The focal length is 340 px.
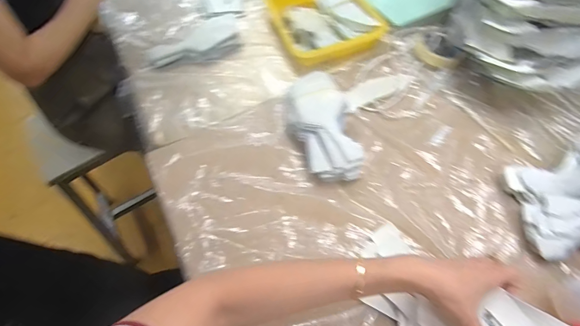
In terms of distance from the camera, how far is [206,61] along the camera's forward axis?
0.716m

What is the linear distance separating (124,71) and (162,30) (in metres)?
0.128

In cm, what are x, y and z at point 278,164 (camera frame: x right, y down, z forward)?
(-2.0, 0.4, 56.5)

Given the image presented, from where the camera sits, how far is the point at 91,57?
774 mm

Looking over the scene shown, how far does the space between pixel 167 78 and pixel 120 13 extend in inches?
10.23

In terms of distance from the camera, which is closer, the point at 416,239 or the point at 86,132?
the point at 416,239

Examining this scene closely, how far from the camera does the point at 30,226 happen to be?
131.1 centimetres

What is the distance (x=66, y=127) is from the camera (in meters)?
0.791

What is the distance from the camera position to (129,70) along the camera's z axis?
2.414ft

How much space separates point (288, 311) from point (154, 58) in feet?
1.993

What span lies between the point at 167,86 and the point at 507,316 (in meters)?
0.670

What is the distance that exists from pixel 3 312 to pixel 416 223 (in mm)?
760

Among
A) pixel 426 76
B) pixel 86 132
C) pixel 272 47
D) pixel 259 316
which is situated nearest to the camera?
pixel 259 316

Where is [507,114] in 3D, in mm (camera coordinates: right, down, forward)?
(364, -80, 575)

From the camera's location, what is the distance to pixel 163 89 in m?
0.694

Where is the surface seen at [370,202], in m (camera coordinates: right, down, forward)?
(0.121, 0.060, 0.512)

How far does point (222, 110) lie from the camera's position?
646 mm

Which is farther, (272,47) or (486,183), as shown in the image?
(272,47)

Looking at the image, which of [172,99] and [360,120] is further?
[172,99]

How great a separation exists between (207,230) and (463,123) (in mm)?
448

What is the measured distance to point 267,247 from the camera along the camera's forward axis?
49.1 cm

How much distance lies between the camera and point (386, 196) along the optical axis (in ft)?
1.686

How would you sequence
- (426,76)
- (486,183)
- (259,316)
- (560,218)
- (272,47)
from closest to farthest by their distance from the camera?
(259,316) → (560,218) → (486,183) → (426,76) → (272,47)
